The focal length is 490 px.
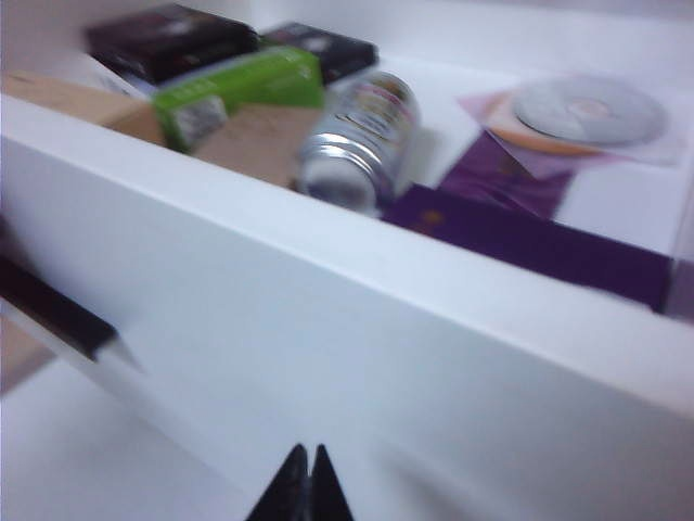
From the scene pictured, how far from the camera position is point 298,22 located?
59.2 cm

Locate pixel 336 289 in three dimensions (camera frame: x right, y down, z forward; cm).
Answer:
(-0.3, 0.6, 9.8)

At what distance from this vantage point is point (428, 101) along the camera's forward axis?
0.460 metres

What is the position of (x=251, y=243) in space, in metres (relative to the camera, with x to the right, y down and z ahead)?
(-0.022, -0.003, 0.106)

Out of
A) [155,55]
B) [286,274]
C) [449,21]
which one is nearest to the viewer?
[286,274]

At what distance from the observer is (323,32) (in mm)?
561

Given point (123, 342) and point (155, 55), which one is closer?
point (123, 342)

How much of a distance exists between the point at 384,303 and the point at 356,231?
0.018 meters

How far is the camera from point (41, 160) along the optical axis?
0.145 metres

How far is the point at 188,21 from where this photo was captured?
44.9 centimetres

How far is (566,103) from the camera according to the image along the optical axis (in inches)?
16.62

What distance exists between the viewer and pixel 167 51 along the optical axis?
39.5cm

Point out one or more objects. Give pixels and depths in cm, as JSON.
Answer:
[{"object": "purple booklet", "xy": [521, 232], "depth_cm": 26.5}, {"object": "can", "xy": [358, 135], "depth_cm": 29.0}]

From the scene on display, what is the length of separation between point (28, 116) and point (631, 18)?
0.445 metres

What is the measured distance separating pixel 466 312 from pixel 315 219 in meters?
0.040

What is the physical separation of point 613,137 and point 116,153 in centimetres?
36.5

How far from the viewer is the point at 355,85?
1.111 feet

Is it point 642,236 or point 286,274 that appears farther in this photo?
point 642,236
